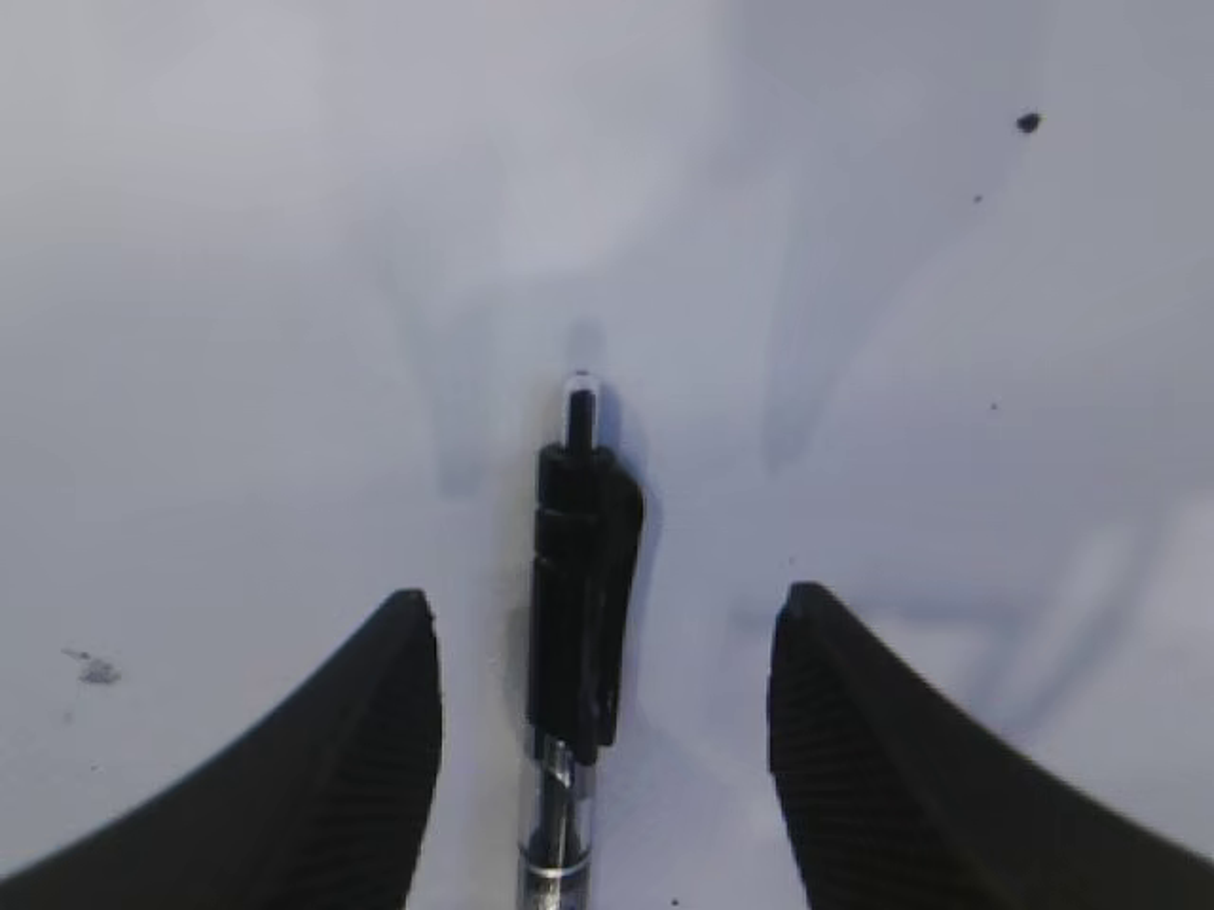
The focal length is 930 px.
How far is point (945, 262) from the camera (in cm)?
13.7
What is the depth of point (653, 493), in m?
0.142
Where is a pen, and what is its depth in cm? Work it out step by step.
Position in the image: (588, 501)
Edges: (530, 640), (621, 645)
Apparent size = sqrt((621 - 530)**2 + (645 - 640)**2) = 91 px
Real size ~ 1.4 cm
Depth = focal length * real size / apparent size = 930 * 1.4 / 91 = 14.3 cm
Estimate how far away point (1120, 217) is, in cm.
13.7
